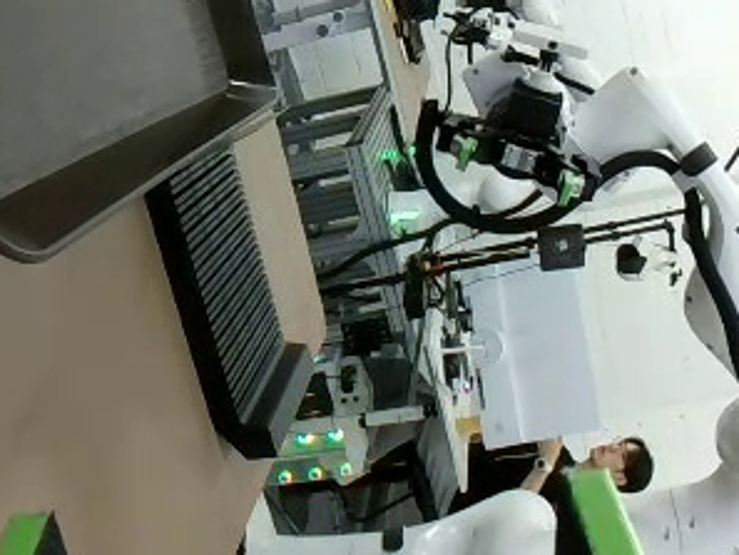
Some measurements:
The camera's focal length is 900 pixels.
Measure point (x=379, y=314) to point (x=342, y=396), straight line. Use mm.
approx 395 mm
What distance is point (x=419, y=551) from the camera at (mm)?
Roughly 1041 mm from the viewpoint.
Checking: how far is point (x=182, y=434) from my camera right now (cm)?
I'd say 68.9 cm.
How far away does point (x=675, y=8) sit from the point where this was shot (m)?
Around 4.006 m.
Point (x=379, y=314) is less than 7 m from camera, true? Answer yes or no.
Yes
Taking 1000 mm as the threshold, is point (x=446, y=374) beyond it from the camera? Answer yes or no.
Yes
